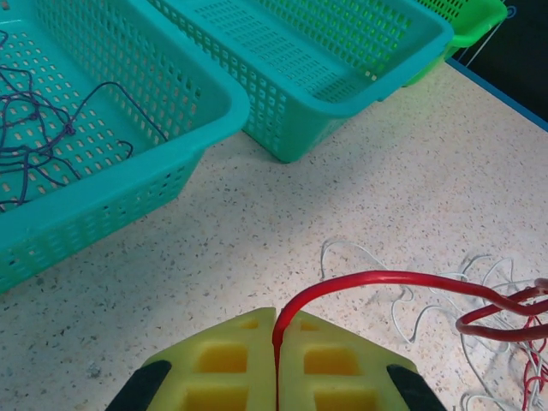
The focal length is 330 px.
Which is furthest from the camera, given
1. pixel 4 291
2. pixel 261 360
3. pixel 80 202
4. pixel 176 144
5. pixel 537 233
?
pixel 537 233

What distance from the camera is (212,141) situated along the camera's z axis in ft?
0.616

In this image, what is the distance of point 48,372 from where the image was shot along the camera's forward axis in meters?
0.193

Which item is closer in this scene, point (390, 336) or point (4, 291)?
point (4, 291)

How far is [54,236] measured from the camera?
0.181 meters

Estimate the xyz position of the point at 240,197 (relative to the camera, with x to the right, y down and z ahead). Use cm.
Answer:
(-3.0, -0.7, 29.8)

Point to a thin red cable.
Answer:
(402,278)

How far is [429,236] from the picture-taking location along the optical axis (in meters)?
0.327

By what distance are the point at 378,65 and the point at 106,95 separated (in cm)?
31.8

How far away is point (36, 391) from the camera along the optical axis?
7.37 inches

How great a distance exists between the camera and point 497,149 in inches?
17.64

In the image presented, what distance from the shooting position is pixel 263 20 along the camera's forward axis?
47.8 centimetres

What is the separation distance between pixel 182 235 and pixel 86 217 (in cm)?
8.3

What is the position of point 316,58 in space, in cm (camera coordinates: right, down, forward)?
(5.8, -20.0, 45.3)

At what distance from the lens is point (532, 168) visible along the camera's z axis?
0.442 meters

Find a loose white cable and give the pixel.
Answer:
(394, 314)

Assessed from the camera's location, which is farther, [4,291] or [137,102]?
[137,102]

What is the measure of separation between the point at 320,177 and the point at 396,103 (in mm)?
200

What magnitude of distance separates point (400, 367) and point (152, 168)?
14.3 cm
